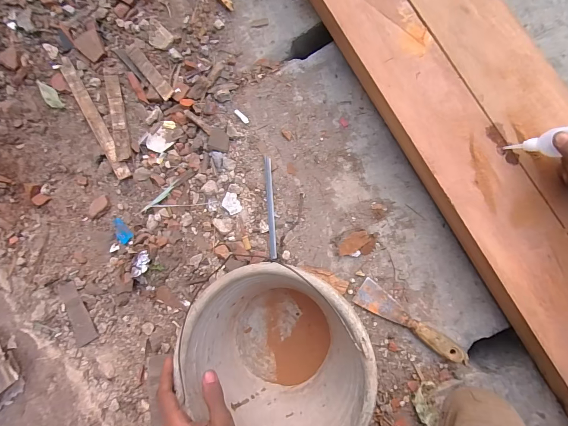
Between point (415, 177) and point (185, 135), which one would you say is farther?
point (185, 135)

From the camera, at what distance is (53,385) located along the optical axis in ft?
1.766

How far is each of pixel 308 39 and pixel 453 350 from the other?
0.587 metres

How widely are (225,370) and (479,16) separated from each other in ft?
2.131

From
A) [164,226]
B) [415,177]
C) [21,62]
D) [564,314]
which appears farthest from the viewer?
[21,62]

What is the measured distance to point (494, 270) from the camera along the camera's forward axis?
438mm

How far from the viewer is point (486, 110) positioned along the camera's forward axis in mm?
451

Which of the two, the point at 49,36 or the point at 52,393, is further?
the point at 49,36

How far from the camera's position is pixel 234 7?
2.005 feet

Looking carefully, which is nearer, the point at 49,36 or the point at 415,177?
the point at 415,177

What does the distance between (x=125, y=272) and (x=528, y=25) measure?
2.615 feet

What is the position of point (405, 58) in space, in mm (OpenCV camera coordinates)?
(183, -232, 475)

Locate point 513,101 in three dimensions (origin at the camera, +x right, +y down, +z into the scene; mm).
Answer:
(321, -155, 443)

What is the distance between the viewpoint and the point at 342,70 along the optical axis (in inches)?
22.46

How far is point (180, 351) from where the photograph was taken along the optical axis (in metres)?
0.395

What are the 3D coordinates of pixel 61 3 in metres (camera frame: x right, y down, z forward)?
(-0.465, -0.439, 0.664)

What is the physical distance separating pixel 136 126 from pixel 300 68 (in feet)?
1.101

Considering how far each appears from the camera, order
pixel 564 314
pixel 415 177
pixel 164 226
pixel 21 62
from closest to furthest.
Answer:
pixel 564 314, pixel 415 177, pixel 164 226, pixel 21 62

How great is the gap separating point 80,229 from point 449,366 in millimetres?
689

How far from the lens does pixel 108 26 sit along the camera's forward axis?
64.5cm

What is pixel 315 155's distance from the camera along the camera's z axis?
570 millimetres

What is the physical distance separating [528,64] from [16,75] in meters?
0.925

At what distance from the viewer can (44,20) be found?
66.8 centimetres
